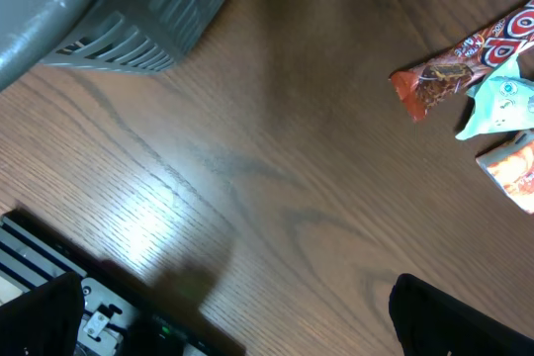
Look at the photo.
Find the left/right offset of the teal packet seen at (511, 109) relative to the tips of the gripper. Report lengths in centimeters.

24.6 cm to the right

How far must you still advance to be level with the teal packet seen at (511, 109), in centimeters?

21.1 cm

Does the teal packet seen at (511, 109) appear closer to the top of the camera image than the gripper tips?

yes

